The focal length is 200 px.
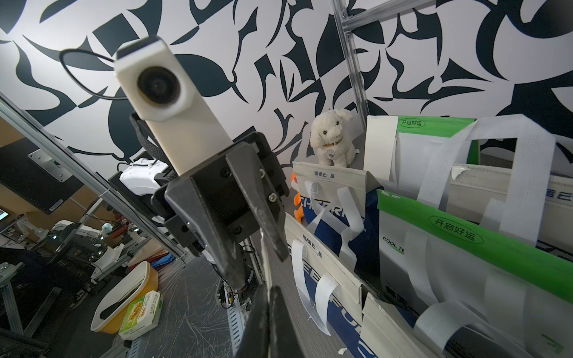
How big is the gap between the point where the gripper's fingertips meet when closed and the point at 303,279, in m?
0.298

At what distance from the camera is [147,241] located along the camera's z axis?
109.2 centimetres

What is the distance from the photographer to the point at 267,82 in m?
0.753

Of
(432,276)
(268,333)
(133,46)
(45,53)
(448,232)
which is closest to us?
(268,333)

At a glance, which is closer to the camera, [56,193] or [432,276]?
[432,276]

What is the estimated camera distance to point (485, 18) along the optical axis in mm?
436

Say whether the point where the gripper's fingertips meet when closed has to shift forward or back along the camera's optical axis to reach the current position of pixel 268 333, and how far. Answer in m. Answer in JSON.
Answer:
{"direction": "back", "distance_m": 0.027}

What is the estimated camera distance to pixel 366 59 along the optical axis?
77.2 centimetres

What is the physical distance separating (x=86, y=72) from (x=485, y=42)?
102.3 centimetres

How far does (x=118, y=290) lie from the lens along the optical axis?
80.4cm

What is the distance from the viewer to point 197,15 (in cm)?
61.0

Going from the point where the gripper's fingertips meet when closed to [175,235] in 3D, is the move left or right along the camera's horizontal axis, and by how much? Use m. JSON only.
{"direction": "left", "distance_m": 0.083}

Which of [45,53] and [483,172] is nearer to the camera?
[483,172]

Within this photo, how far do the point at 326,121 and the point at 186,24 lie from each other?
1.719ft

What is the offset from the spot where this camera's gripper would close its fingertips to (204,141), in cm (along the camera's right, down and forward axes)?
(-5.6, -7.9, 6.0)

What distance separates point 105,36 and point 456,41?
3.051ft

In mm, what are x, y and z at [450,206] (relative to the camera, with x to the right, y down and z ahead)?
(260, 37, 298)

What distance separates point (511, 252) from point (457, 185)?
109 mm

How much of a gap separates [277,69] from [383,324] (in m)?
0.761

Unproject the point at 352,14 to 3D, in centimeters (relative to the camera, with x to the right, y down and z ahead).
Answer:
(27.3, -55.2, 71.1)

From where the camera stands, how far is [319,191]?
0.471m

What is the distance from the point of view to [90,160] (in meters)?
0.652

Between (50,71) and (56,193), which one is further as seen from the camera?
(56,193)

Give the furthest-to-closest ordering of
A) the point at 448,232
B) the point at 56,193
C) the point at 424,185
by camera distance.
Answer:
the point at 56,193, the point at 424,185, the point at 448,232

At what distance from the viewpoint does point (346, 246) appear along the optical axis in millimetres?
308

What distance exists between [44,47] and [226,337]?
0.866 metres

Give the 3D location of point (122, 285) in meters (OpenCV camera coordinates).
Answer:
(-0.621, 0.400, 0.814)
